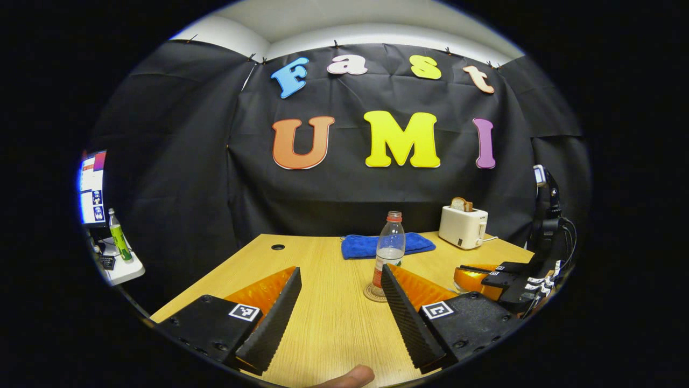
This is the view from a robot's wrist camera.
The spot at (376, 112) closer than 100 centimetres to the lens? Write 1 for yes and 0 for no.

1

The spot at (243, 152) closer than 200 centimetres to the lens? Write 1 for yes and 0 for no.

1

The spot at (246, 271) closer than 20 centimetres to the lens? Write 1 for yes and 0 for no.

0

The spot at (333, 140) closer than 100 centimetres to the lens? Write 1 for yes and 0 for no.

1

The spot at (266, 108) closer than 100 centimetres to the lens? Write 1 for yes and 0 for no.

1

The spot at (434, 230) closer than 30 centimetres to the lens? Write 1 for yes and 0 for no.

0

